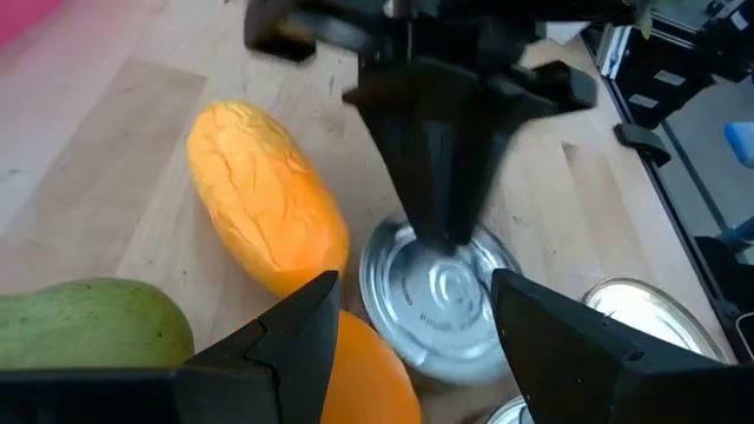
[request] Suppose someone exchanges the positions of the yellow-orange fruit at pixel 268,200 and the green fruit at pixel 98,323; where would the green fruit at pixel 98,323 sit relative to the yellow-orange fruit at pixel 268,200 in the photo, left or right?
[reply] right
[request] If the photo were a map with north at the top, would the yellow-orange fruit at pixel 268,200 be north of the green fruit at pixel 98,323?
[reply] yes
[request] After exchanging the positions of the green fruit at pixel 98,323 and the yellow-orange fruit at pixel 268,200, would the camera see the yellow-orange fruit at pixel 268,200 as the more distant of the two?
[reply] no
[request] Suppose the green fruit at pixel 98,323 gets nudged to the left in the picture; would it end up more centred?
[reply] no
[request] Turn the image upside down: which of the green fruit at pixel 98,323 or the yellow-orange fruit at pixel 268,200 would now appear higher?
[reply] the green fruit
